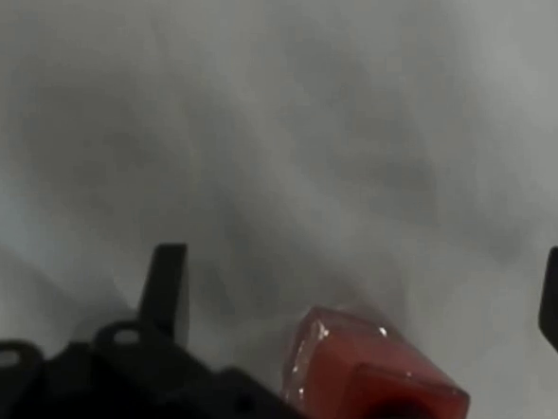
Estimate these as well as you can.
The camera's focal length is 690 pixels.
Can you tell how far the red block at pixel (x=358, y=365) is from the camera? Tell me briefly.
The red block at pixel (x=358, y=365) has a depth from the camera of 0.149 m.
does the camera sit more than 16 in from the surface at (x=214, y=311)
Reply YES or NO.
NO.
